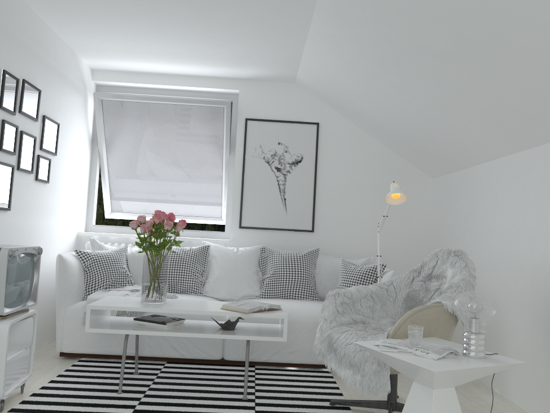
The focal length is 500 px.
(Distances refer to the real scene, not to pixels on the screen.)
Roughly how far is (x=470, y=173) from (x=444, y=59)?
1460 millimetres

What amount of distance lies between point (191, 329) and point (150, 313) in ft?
2.29

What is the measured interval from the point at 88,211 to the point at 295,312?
240 cm

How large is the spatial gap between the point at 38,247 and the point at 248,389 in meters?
1.55

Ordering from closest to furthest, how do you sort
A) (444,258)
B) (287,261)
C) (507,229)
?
(444,258) → (507,229) → (287,261)

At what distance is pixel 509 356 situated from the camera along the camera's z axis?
3302 mm

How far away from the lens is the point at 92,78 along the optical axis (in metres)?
4.84

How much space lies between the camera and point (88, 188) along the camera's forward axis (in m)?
4.91

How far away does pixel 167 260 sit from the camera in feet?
10.7

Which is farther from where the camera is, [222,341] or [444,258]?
[222,341]

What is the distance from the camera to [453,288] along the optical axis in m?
2.78

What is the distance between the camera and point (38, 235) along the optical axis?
3.83 meters

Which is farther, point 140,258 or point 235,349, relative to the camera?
point 140,258

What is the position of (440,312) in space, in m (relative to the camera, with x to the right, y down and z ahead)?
(0.86, 0.55, 2.61)

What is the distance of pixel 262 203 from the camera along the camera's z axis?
4830 millimetres

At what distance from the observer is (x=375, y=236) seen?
16.0 ft

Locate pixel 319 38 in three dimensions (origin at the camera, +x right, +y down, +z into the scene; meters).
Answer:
(0.32, -1.23, 3.66)

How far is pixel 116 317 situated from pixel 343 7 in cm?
249

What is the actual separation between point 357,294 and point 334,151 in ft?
6.88

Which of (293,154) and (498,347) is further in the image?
(293,154)

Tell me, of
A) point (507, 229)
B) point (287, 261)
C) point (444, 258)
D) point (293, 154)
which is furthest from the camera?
point (293, 154)

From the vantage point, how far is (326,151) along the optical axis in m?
4.89

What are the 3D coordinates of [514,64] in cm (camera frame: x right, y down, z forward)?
(120, -71, 251)
